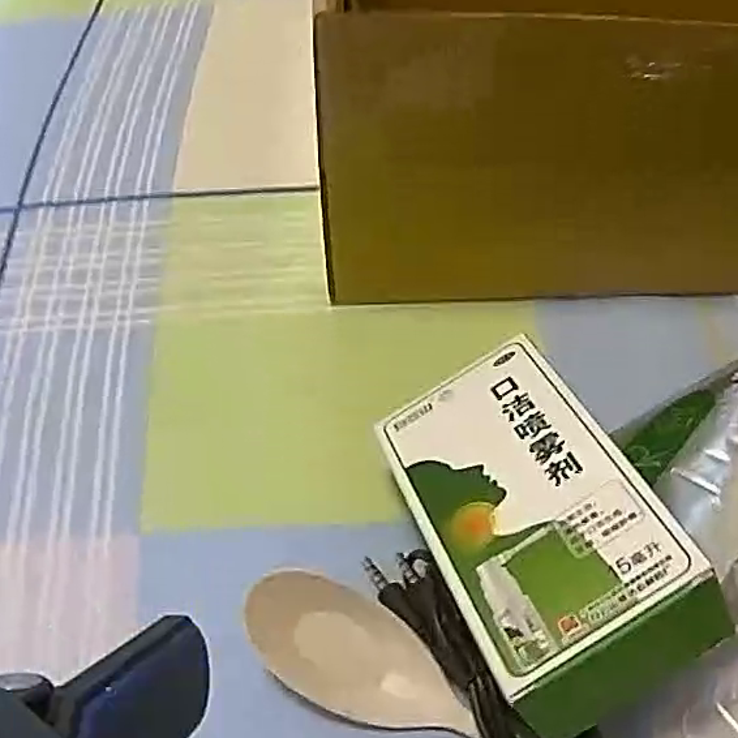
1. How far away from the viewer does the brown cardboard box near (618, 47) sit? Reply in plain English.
About 28.5 centimetres from the camera.
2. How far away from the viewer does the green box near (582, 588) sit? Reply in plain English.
About 23.0 centimetres from the camera.
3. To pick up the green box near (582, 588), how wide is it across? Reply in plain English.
I'd estimate 5.5 centimetres.
